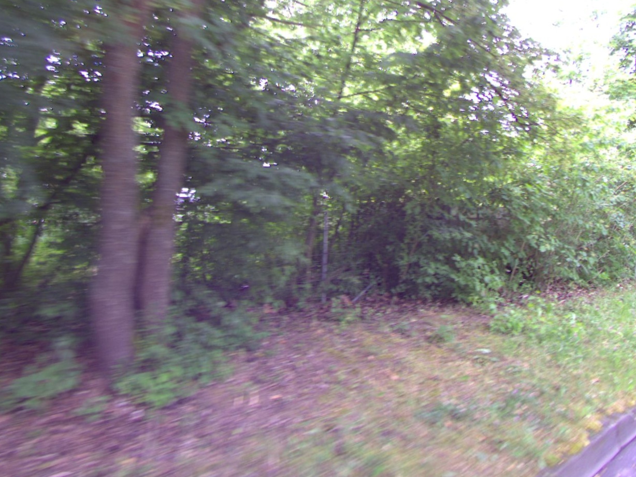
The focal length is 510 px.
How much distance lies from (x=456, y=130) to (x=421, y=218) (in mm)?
1216

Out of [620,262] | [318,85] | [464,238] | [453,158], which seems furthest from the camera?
[620,262]

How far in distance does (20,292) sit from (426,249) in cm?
481

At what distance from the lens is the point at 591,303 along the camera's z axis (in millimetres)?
6796

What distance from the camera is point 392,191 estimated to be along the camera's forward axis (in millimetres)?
7862

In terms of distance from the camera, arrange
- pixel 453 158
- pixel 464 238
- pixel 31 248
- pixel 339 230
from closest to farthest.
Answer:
1. pixel 31 248
2. pixel 453 158
3. pixel 464 238
4. pixel 339 230

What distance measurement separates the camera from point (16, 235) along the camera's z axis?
3.94m

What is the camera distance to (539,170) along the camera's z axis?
7491mm

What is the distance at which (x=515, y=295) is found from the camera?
6.98 m

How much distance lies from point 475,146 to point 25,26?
4685mm

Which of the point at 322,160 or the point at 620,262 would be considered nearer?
the point at 322,160

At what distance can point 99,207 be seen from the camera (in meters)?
4.65

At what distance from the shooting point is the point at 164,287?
5828 millimetres

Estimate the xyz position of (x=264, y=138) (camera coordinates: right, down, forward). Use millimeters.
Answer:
(-452, -814, 4292)

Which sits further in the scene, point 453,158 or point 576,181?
point 576,181

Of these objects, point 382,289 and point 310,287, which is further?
point 382,289

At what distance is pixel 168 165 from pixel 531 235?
4.99 metres

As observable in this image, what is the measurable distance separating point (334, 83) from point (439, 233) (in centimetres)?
358

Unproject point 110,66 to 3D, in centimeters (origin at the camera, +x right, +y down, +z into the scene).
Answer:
(-116, -92, 274)

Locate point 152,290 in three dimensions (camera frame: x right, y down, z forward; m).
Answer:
(-2.05, 0.61, 6.25)

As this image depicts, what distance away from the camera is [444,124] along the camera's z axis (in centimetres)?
672

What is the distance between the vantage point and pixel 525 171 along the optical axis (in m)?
7.50

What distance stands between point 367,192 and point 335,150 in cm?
274
